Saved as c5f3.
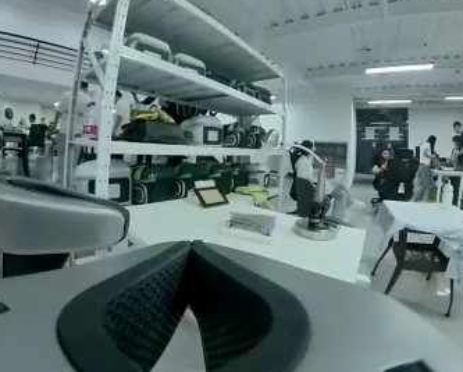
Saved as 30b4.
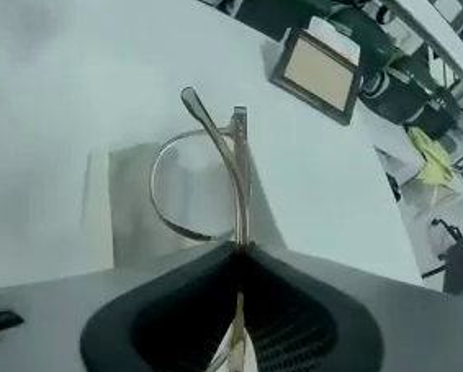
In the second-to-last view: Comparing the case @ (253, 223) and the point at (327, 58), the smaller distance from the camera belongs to the case @ (253, 223).
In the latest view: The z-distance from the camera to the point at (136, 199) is 6.6 in.
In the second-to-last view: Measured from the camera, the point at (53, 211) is 3.4 in away.
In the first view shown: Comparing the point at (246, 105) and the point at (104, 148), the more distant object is the point at (246, 105).
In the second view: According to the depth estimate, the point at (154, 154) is 7.5 in from the camera.
